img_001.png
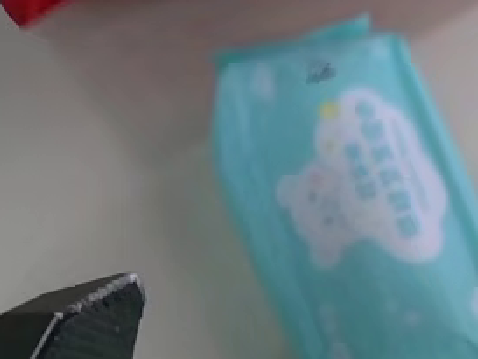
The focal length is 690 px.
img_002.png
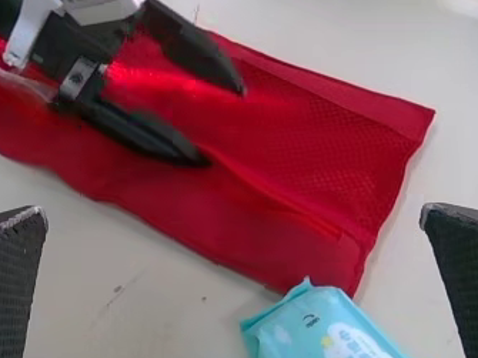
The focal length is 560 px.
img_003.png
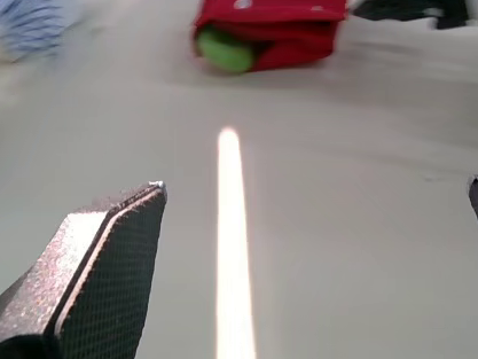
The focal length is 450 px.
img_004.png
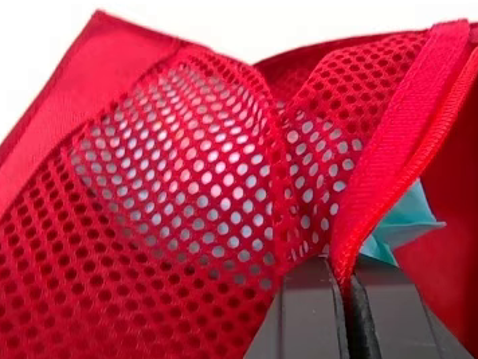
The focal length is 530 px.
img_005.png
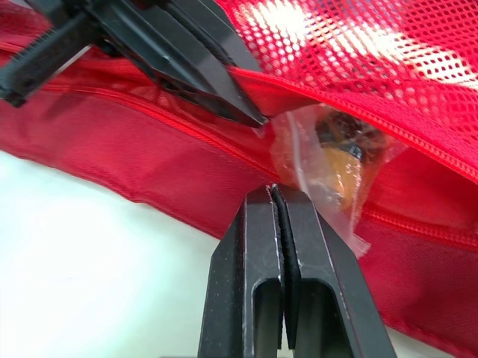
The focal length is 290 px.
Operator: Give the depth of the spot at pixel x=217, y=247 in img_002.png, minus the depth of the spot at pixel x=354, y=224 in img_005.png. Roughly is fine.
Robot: 159 mm.
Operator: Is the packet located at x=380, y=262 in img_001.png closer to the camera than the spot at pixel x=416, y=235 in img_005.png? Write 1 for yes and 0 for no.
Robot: 0
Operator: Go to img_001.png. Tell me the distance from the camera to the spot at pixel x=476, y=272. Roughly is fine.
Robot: About 130 mm.
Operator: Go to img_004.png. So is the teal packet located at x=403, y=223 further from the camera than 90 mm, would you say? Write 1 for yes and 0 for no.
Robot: 1
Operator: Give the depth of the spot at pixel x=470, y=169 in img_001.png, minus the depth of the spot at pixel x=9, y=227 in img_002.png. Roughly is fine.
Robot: 78 mm.
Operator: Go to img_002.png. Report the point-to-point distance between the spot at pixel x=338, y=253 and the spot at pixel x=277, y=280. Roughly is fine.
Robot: About 33 mm.
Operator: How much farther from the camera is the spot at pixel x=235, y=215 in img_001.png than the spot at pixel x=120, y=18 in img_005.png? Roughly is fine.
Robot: 41 mm.
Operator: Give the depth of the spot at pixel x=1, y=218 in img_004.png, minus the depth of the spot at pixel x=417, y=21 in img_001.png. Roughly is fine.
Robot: -51 mm.
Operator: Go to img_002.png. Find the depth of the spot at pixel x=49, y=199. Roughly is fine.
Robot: About 268 mm.
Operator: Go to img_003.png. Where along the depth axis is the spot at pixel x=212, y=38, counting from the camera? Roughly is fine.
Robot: About 443 mm.
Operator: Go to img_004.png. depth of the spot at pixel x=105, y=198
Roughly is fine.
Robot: About 128 mm.
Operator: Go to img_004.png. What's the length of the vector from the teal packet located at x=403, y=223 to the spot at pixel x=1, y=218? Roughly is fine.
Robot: About 94 mm.
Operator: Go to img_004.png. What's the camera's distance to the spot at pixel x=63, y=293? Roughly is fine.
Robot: About 113 mm.
